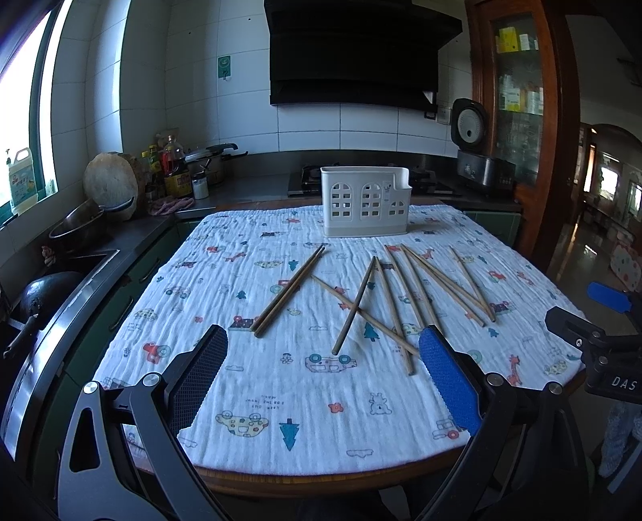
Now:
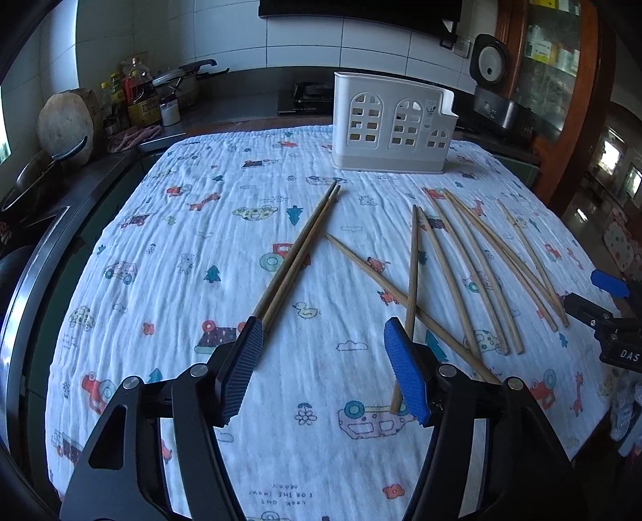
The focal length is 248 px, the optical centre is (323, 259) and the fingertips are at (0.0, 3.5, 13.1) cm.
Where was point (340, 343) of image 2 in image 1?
[311, 326]
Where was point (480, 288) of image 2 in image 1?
[412, 301]
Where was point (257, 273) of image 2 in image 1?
[268, 294]
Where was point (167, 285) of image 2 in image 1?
[212, 299]
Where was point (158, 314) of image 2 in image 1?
[206, 312]
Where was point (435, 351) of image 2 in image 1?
[371, 333]
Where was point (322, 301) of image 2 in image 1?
[303, 307]
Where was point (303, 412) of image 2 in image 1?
[285, 357]
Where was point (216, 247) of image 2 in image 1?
[243, 281]
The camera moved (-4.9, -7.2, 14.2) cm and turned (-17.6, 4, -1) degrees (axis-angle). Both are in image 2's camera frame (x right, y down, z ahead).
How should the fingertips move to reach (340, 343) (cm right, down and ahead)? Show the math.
In image 1: (311, 326)
Lens distortion: small
With the camera's turn undone = (311, 326) rotated by (17.6, -4, 1) degrees = (294, 248)
Disparity in y = 248 - 343 = -95 px
Pixels from centre = 248 - 259 = -11 px
Depth = (focal length * move down - pixels from centre * move ahead) / disparity = (248 * (-7.2) - (-11) * 14.2) / (-95) = (-1785.6 - (-156.2)) / (-95) = -1629.4 / (-95) = 17.2 cm
Right of the camera ~ 1.2 cm
Down from the camera ~ 6.1 cm
From the fingertips = (right, down, depth) - fingertips = (1.2, 6.1, 17.2) - (0.0, 3.5, 13.1) = (1.2, 2.6, 4.1) cm
Would the fingertips close on that exact spot? no
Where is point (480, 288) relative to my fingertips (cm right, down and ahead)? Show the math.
In image 1: (412, 301)
Lens distortion: too large to triangulate
Estimated depth ~ 20.0 cm
Right of the camera ~ 14.9 cm
Down from the camera ~ 2.8 cm
From the fingertips = (right, down, depth) - fingertips = (14.9, 2.8, 20.0) - (0.0, 3.5, 13.1) = (14.9, -0.7, 6.9) cm
Would the fingertips close on that exact spot? no
